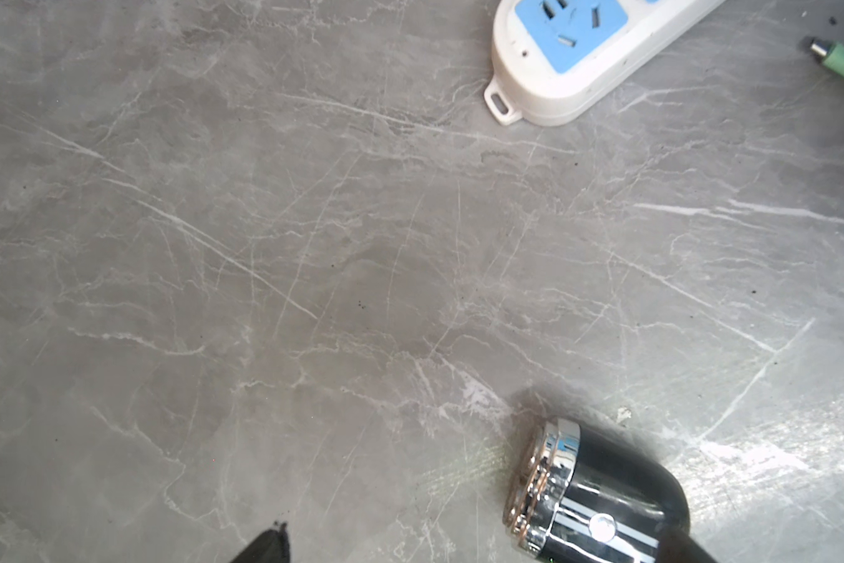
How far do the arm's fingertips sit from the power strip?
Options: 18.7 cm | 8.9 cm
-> 18.7 cm
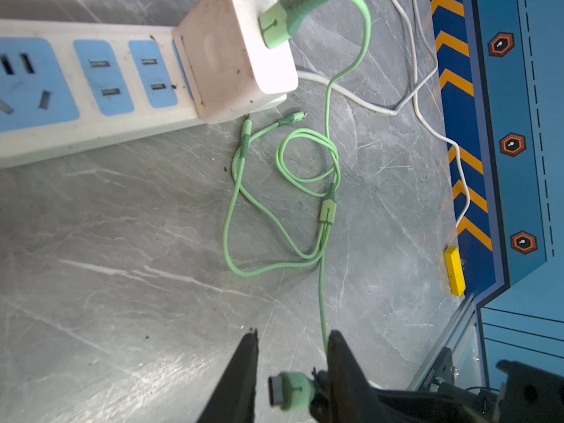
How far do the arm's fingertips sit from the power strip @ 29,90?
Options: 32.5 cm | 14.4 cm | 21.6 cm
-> 14.4 cm
